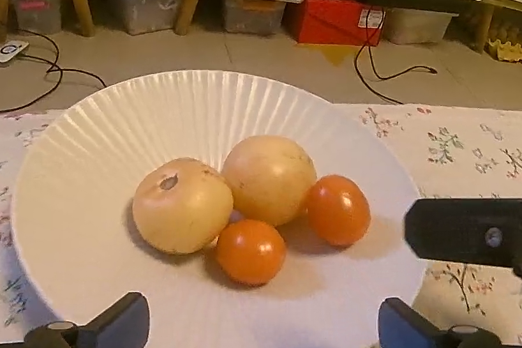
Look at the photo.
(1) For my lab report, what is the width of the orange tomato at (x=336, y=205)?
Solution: 3.6 cm
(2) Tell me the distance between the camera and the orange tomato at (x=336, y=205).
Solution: 23.3 cm
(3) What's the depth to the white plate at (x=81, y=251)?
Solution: 20.9 cm
